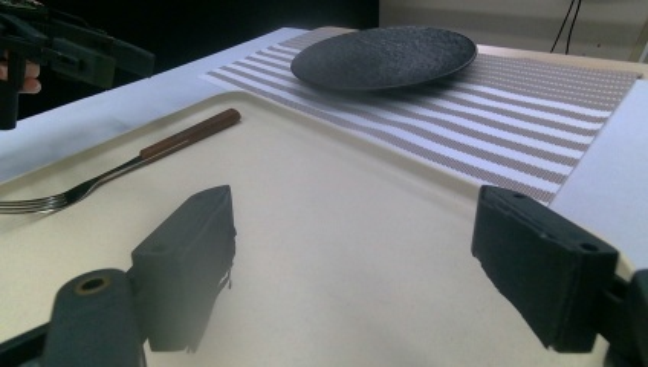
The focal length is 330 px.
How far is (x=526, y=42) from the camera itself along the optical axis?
4.066 feet

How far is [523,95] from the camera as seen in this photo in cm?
30.1

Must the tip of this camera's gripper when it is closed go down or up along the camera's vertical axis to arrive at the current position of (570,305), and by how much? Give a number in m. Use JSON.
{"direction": "down", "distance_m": 0.017}

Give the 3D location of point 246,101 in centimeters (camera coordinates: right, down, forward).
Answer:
(-8.4, -8.9, 36.2)

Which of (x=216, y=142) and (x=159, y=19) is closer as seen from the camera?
(x=216, y=142)

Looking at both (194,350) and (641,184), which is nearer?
(194,350)

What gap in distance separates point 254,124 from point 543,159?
24.3cm

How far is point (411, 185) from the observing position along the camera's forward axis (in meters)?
0.22

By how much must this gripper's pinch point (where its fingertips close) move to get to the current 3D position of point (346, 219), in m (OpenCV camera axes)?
(0.005, 0.016, 0.093)

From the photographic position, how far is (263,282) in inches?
7.00

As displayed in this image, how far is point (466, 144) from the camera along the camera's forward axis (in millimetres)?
255

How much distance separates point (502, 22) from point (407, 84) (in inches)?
49.05

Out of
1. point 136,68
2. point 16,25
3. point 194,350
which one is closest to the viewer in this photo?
point 194,350

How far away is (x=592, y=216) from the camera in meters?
0.18

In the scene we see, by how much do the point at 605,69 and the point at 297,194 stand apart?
329mm

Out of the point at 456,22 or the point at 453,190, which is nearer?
the point at 453,190

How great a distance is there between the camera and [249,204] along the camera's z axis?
0.755ft

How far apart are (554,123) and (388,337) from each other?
8.81 inches

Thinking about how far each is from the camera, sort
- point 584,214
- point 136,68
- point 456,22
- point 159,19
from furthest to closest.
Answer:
1. point 456,22
2. point 159,19
3. point 136,68
4. point 584,214

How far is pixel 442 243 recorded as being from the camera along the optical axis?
0.18 meters

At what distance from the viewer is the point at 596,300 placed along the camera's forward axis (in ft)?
0.21

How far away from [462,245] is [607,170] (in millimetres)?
120

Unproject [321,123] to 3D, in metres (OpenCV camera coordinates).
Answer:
(-0.002, -0.052, 0.289)

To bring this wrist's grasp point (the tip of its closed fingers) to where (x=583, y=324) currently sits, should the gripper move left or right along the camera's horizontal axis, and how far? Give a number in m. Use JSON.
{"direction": "right", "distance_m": 0.043}

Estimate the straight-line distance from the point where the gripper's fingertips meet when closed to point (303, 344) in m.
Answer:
0.08

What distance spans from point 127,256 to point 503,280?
209 millimetres

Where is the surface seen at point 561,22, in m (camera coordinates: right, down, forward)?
(0.828, -0.559, 1.146)
